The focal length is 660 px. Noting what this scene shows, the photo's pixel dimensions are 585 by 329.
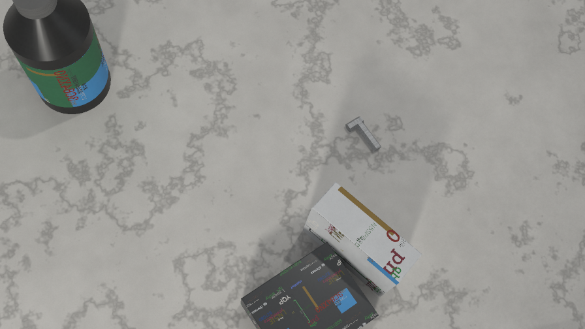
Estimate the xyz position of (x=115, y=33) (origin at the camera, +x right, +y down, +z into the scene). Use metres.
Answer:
(-0.171, -0.127, 0.642)

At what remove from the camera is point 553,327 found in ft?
1.907

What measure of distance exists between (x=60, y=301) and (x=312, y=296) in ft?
0.687

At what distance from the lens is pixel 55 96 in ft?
1.887

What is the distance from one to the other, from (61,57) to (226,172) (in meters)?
0.173

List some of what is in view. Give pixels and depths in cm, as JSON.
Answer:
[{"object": "hex key", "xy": [363, 132], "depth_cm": 62.1}, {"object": "box", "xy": [360, 239], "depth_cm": 51.8}]

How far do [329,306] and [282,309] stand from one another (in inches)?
1.51

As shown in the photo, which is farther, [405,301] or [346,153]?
[346,153]

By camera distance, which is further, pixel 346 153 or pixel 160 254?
pixel 346 153

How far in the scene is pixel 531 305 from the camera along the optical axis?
1.924 feet

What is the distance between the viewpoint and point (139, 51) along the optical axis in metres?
0.638

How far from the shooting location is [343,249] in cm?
54.6

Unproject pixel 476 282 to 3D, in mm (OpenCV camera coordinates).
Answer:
(163, 105, 589)

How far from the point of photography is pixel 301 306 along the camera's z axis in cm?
53.8

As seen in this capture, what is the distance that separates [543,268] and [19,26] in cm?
48.7

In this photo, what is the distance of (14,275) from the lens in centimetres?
55.6

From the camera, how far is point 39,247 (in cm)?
56.6

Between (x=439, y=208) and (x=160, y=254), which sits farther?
(x=439, y=208)
